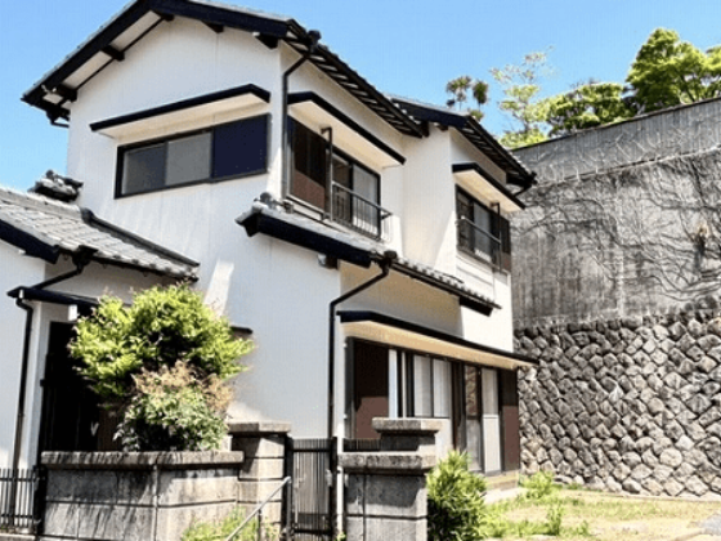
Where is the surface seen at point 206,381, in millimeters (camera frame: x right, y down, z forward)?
(-1835, 1333, 9076)

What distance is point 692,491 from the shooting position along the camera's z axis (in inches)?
562

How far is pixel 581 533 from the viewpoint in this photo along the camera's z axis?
9367 mm

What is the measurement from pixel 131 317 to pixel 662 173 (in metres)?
12.2

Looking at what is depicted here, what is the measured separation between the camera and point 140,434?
814cm

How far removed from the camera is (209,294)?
11.6m

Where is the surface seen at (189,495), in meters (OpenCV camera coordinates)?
(-1.73, 2.29, 7.72)

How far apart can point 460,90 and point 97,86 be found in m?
26.4

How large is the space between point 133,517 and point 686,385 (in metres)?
11.4

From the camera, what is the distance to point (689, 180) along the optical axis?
15855 mm

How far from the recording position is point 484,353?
14.1 m

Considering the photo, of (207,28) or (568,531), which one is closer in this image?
(568,531)

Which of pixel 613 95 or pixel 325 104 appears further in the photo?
pixel 613 95

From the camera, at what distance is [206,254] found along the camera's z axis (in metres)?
11.8

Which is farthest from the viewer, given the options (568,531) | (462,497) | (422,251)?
(422,251)

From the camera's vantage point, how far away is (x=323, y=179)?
41.8ft

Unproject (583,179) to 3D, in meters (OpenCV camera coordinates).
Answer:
(5.29, -2.15, 17.50)

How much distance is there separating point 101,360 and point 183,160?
4.89 metres

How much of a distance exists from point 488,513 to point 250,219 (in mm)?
5200

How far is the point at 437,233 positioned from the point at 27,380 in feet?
25.7

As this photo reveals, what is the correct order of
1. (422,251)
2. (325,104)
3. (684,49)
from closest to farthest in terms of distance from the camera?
(325,104), (422,251), (684,49)

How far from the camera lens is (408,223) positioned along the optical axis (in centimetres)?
1502

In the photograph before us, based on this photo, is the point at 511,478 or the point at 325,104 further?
the point at 511,478
